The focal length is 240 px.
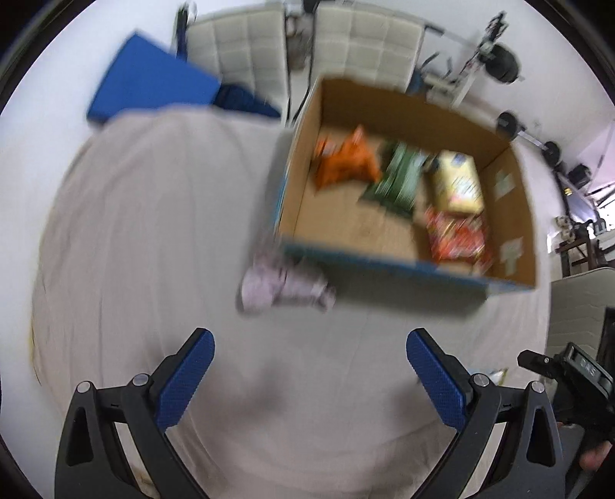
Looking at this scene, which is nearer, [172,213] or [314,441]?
[314,441]

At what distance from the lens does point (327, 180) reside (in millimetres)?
311

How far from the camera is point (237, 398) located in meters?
0.270

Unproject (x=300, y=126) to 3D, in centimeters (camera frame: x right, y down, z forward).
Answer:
(-1.0, -15.5, 23.2)

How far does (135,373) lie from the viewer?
27.2 centimetres

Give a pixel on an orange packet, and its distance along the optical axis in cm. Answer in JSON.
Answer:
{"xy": [346, 161], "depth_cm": 28.8}

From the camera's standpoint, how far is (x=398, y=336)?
289mm

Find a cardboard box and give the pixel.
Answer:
[304, 161]

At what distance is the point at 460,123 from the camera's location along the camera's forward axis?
0.860 ft

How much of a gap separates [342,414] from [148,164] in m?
0.528

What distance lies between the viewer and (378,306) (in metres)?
0.299

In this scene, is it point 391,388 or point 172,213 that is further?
point 172,213

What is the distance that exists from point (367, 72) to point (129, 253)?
0.960 m

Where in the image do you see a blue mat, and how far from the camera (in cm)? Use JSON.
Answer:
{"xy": [154, 92], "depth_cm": 44.4}

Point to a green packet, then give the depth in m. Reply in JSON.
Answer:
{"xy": [400, 177], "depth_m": 0.292}

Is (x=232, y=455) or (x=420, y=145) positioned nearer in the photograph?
(x=232, y=455)

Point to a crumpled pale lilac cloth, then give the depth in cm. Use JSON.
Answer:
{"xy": [285, 286], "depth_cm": 28.1}

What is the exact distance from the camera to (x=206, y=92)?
1.991 feet

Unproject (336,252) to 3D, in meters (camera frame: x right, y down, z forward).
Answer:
(0.026, -0.011, 0.225)

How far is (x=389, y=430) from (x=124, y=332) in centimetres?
43.1

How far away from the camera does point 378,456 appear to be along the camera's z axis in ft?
0.807

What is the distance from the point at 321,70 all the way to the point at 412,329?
940 mm

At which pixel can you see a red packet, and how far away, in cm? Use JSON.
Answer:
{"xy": [457, 238], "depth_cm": 28.4}
